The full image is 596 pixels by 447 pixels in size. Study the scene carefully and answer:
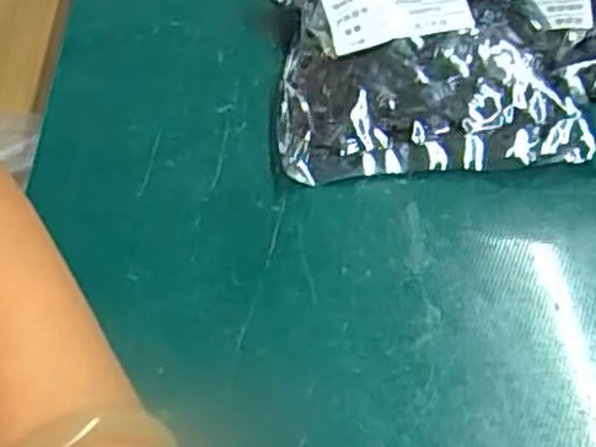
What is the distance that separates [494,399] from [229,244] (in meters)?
0.127

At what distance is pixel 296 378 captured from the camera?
31.5 cm

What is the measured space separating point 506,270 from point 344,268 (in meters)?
0.066

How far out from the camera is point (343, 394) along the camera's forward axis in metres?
0.310

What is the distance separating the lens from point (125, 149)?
0.400 metres

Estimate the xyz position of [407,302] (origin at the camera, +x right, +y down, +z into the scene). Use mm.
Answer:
(44, 32, 335)

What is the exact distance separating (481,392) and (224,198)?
0.470ft

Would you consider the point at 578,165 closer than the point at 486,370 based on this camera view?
No

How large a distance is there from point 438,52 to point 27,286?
0.224m

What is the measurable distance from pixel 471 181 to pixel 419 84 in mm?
53

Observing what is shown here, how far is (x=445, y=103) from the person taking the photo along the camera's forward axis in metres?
0.385

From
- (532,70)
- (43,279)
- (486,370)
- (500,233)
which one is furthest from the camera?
(532,70)

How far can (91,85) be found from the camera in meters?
0.441

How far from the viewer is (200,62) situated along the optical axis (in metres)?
0.442

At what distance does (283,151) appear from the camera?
1.277 feet

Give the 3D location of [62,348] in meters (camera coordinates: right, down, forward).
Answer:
(-0.075, 0.040, 0.261)

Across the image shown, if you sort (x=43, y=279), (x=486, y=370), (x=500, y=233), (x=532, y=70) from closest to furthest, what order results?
(x=43, y=279), (x=486, y=370), (x=500, y=233), (x=532, y=70)

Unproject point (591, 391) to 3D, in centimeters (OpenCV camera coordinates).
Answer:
(10.6, 6.1, 30.6)

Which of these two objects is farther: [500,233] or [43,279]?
[500,233]

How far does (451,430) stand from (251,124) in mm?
181

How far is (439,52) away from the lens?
393 millimetres

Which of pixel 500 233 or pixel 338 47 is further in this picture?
pixel 338 47

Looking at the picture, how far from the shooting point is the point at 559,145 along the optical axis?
0.373 m
